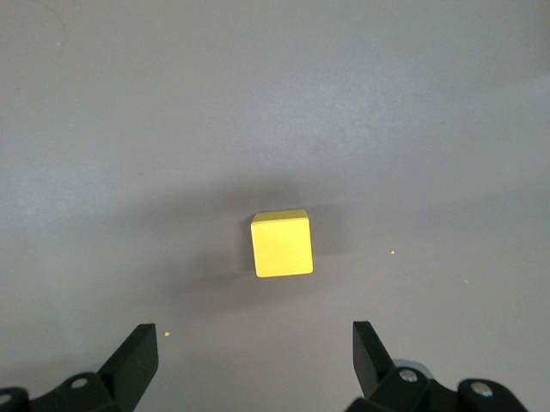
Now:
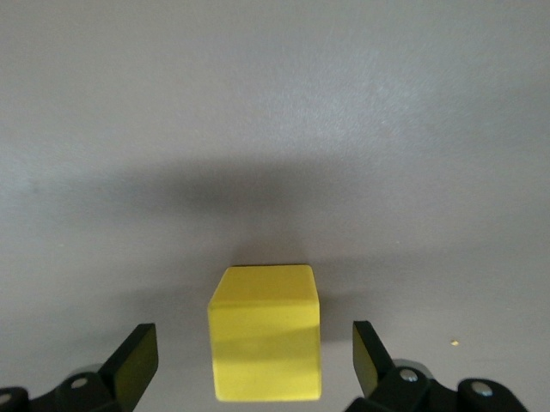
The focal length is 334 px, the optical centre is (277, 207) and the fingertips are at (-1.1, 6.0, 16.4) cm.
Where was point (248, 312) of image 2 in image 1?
[272, 225]
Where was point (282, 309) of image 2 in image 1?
[289, 222]
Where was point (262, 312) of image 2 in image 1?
[279, 224]
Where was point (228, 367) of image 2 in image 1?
[262, 258]
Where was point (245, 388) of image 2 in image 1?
[272, 268]
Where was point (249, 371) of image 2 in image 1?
[274, 258]
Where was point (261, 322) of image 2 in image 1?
[279, 230]
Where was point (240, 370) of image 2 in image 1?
[269, 258]
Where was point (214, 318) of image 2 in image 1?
[254, 229]
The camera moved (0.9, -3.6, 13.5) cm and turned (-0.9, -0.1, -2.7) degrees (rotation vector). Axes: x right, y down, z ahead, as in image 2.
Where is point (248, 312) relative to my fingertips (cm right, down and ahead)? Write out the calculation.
Match in image 1: (272, 225)
Lens distortion: small
With the camera's turn undone = (272, 225) rotated by (0.9, 0.1, 2.7) degrees = (272, 220)
Disparity in y = 220 - 312 = -92 px
Pixels from centre = 220 - 207 = 13 px
Depth = (focal length * move down - pixels from centre * move ahead) / disparity = (334 * (-3.6) - 13 * 13.5) / (-92) = (-1202.4 - 175.5) / (-92) = -1377.9 / (-92) = 15.0 cm
Right of the camera = (x - centre x) * depth / focal length = (248 - 277) * 15.0 / 334 = -1.3 cm
Down from the camera = (y - centre y) * depth / focal length = (312 - 207) * 15.0 / 334 = 4.7 cm
From the fingertips = (right, down, depth) - fingertips = (-1.3, 4.7, 15.0) - (-1.1, 6.0, 16.4) = (-0.2, -1.3, -1.4) cm
Between the fingers? maybe
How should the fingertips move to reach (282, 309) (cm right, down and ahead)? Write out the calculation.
Match in image 1: (289, 222)
Lens distortion: small
With the camera's turn undone = (289, 222) rotated by (0.9, 0.1, 2.7) degrees = (289, 217)
Disparity in y = 217 - 309 = -92 px
Pixels from centre = 217 - 207 = 10 px
Depth = (focal length * move down - pixels from centre * move ahead) / disparity = (334 * (-3.6) - 10 * 13.5) / (-92) = (-1202.4 - 135) / (-92) = -1337.4 / (-92) = 14.5 cm
Right of the camera = (x - centre x) * depth / focal length = (282 - 277) * 14.5 / 334 = 0.2 cm
Down from the camera = (y - centre y) * depth / focal length = (309 - 207) * 14.5 / 334 = 4.4 cm
From the fingertips = (right, down, depth) - fingertips = (0.2, 4.4, 14.5) - (-1.1, 6.0, 16.4) = (1.3, -1.6, -1.9) cm
Between the fingers? maybe
